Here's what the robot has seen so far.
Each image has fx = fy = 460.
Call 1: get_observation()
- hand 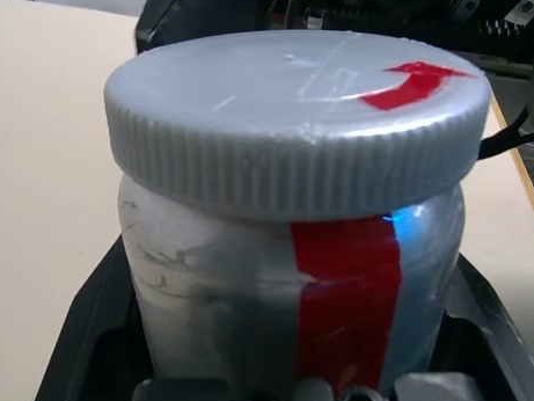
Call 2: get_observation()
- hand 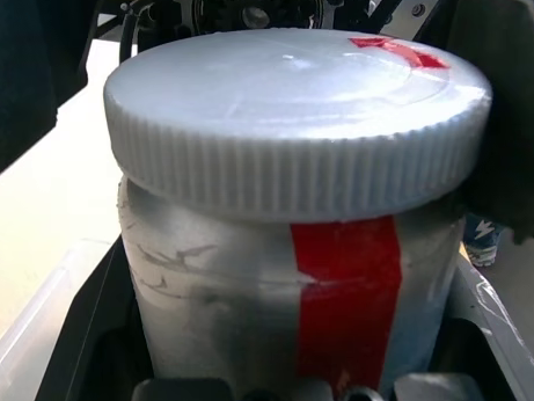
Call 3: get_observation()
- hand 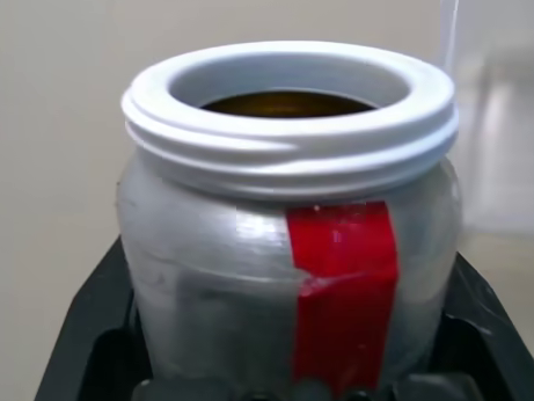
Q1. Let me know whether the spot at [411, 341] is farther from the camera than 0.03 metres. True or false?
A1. true

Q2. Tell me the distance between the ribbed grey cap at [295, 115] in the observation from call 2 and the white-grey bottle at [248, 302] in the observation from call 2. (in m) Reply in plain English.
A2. Approximately 0.028 metres.

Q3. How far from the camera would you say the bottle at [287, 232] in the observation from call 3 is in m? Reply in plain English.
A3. Its depth is about 0.066 metres.

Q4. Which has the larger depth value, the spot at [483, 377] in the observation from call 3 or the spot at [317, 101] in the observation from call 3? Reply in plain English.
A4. The spot at [317, 101] in the observation from call 3 lies farther out.

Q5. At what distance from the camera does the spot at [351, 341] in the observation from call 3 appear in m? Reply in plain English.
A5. Around 0.071 metres.

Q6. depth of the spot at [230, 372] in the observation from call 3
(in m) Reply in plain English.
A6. 0.074 metres.

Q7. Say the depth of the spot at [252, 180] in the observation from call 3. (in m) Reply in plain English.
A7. Looks like 0.064 metres.

